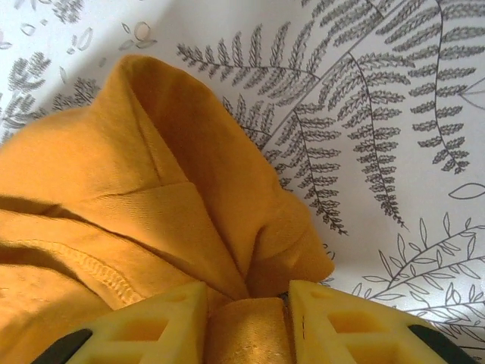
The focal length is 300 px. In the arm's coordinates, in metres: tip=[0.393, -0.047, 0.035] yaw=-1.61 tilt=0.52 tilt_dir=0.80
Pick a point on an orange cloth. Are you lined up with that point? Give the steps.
Orange cloth: pixel (139, 193)
Going straight down, the gripper lands at: (248, 294)
Error right in the image ≈ -0.030 m
Error up in the image ≈ 0.032 m
Image right, in the arm's axes = (cos(yaw), sin(yaw)) = (cos(-1.61), sin(-1.61)) = (-0.039, -0.999)
Image up, in the arm's axes = (-sin(yaw), cos(yaw)) = (0.999, -0.039)
Move = error right × image right + error up × image up = -0.030 × (-0.039, -0.999) + 0.032 × (0.999, -0.039) = (0.033, 0.029) m
New position = tip + move = (0.393, -0.047) + (0.033, 0.029) = (0.426, -0.018) m
Distance to move = √(0.033² + 0.029²) = 0.044 m
Lined up (within 0.02 m)? 0.044 ≥ 0.02, so no
